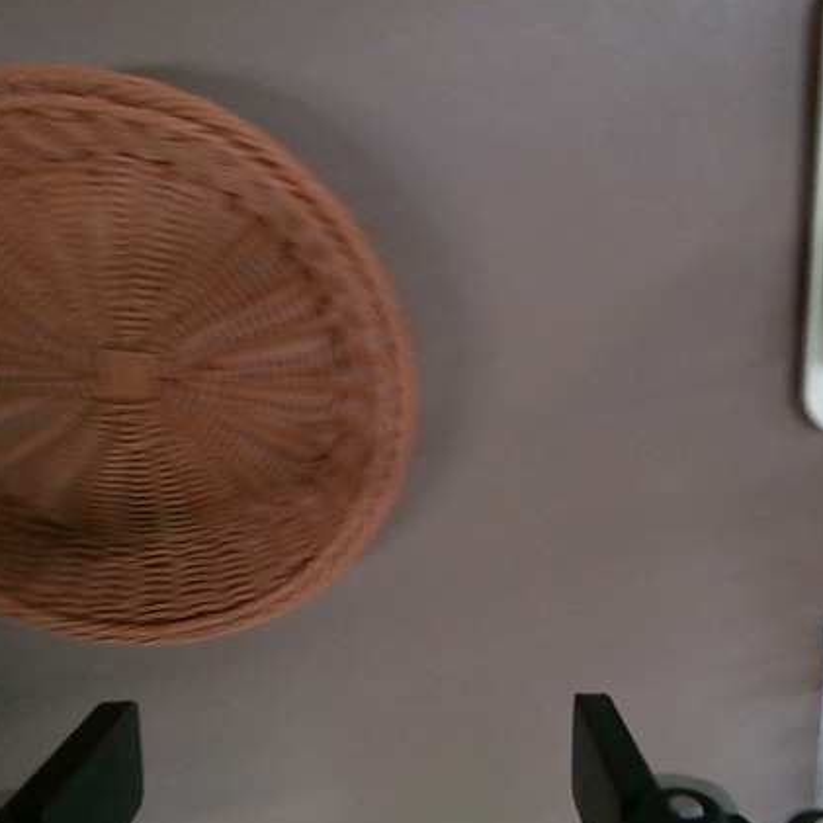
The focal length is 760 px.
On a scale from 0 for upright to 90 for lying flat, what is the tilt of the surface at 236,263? 87°
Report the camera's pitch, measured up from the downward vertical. 22°
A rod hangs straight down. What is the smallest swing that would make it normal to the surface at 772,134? 0°
